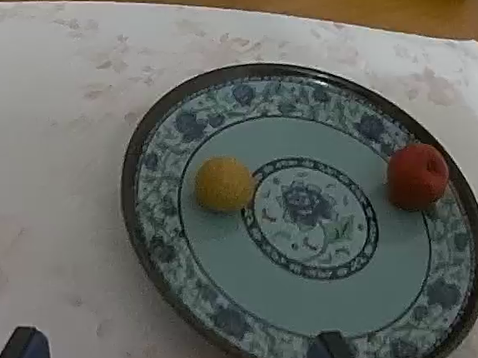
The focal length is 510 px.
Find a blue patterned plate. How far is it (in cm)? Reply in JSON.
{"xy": [318, 252], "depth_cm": 21.6}
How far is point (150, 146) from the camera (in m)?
0.23
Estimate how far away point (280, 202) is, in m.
0.23
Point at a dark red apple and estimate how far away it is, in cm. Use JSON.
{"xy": [420, 173], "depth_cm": 21.7}
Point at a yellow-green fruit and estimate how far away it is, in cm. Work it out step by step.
Position in the image: (226, 184)
Opposite edges: (195, 184), (254, 184)
Apparent size = 254 - 195 = 59 px
Physical size ≈ 2.5 cm
Depth = focal length × physical size / apparent size = 510 × 2.5 / 59 = 21.6 cm
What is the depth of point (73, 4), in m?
0.32
